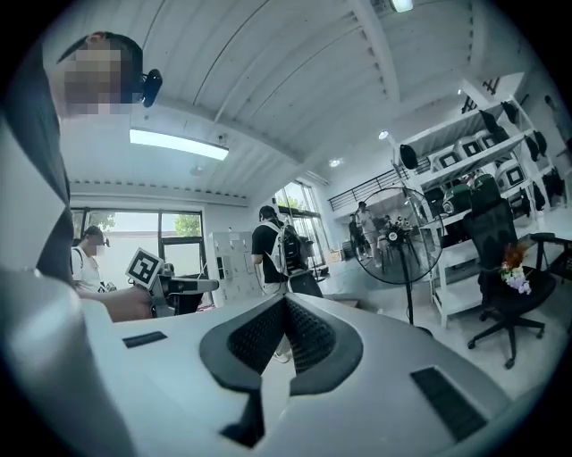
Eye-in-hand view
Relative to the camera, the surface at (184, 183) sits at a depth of 236.6 cm.
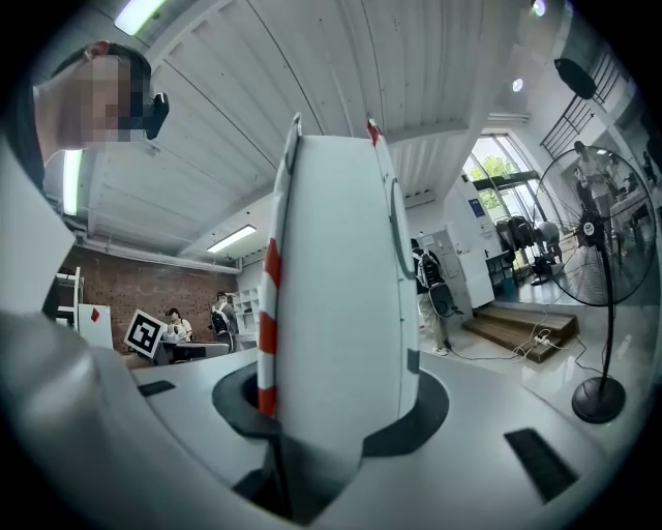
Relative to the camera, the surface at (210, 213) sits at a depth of 224.9 cm.
